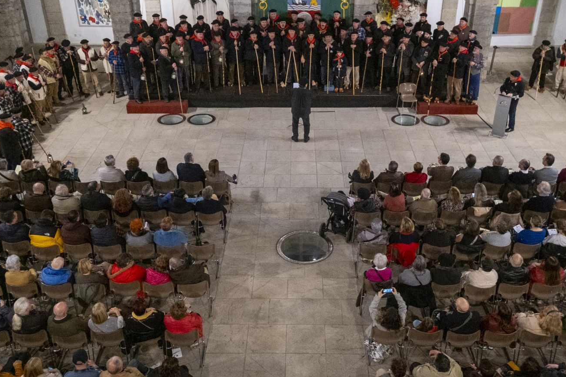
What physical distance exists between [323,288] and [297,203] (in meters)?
2.47

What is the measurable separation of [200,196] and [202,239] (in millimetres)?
811

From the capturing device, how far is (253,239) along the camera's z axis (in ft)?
35.2

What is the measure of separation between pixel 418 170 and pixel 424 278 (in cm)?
272

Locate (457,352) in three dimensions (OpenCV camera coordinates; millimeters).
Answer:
(2384, 2250, 8475)

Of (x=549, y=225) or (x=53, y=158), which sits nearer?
(x=549, y=225)

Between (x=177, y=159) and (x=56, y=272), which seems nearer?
(x=56, y=272)

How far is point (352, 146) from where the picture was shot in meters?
13.9

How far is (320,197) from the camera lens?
11.8m

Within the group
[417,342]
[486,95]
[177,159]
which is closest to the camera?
[417,342]

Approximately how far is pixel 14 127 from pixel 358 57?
8.40m

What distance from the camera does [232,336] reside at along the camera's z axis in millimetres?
8754

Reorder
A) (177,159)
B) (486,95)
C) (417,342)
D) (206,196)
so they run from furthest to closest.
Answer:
(486,95), (177,159), (206,196), (417,342)

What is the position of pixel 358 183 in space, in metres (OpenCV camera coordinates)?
(1.31, -0.08, 10.67)

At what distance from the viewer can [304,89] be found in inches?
526

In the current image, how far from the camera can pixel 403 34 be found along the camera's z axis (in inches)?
628

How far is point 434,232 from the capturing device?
29.8 feet

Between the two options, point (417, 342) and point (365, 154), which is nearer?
point (417, 342)

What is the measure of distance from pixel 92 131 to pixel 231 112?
3.38 metres

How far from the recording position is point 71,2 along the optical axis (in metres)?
20.2

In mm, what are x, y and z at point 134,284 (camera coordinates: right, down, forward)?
(-2039, 1312, 8601)

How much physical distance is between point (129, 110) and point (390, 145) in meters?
6.60

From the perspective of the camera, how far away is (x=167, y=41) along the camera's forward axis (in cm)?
1518
